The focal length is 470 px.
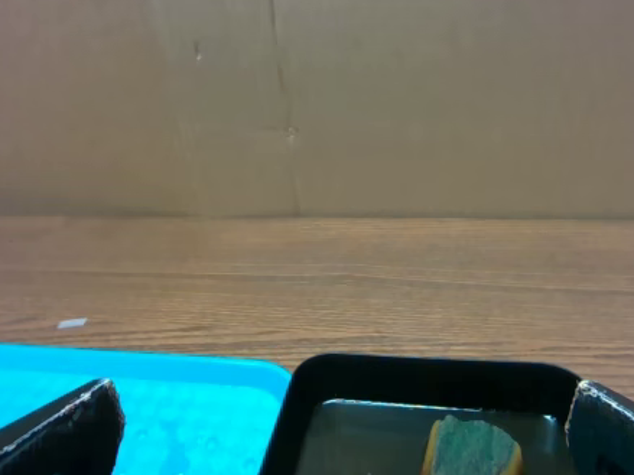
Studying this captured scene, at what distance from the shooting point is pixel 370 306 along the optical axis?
45.2 cm

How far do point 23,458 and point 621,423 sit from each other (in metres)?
0.093

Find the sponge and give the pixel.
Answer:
[472, 454]

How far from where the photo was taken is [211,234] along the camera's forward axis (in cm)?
63.7

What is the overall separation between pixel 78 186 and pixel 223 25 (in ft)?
1.123

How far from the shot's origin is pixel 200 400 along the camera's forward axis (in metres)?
0.355

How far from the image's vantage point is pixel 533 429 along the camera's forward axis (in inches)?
11.80

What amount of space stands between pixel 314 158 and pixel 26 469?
1.865ft

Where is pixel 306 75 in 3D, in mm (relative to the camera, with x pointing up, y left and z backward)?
(198, 11, -571)

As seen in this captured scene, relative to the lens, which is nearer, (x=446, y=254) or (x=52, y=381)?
(x=52, y=381)

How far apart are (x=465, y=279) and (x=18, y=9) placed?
2.093 feet

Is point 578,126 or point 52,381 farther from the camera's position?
point 578,126

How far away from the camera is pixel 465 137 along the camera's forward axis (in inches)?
22.38

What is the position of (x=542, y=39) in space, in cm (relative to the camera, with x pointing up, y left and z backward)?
(22.0, -25.0, -50.1)

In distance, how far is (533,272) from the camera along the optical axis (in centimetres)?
47.8

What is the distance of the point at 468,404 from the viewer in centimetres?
31.7

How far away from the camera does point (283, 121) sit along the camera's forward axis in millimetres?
605
